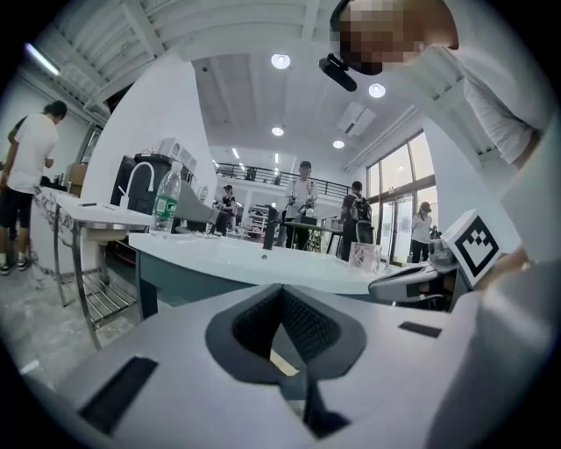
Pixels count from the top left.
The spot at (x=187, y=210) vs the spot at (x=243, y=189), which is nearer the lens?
The spot at (x=187, y=210).
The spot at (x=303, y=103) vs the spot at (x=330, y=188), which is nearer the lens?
The spot at (x=303, y=103).
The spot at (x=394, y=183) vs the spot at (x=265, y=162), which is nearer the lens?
The spot at (x=394, y=183).
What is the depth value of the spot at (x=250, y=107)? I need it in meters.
4.67 m.
